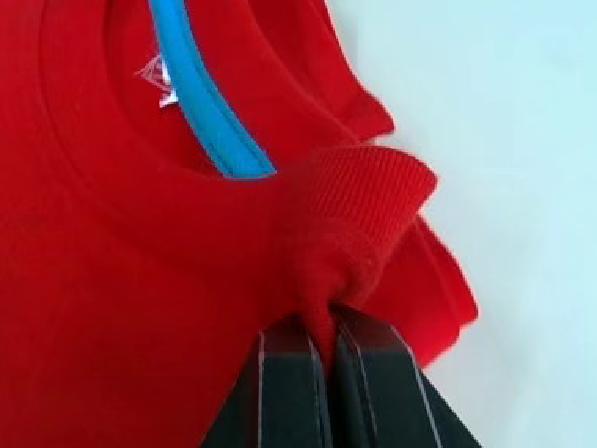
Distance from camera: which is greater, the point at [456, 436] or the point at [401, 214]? the point at [401, 214]
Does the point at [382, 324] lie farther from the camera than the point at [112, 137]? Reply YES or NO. NO
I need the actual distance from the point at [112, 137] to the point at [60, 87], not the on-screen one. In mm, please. approx. 25 millimetres
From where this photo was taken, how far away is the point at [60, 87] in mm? approx. 162 millimetres
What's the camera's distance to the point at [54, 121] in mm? approx. 159 millimetres
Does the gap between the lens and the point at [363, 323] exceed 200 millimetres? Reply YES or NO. NO
